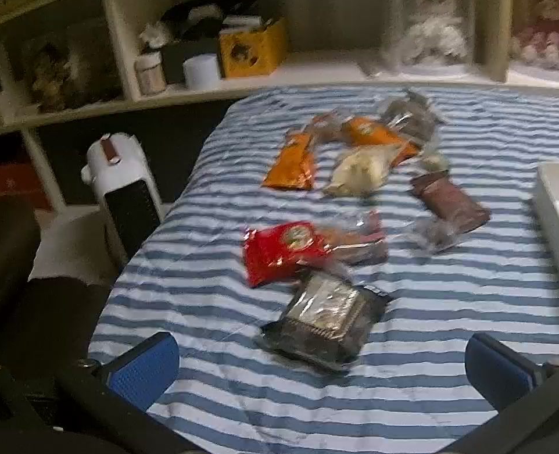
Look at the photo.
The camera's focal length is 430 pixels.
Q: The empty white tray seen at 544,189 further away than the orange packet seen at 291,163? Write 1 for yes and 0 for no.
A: 0
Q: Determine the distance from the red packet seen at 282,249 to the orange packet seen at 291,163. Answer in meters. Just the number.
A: 0.138
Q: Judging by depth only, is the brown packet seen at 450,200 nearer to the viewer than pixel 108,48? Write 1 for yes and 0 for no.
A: 1
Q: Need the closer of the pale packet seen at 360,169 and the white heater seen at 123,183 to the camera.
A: pale packet
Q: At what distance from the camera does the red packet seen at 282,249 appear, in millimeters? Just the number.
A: 385
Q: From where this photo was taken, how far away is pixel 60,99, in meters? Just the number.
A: 0.925
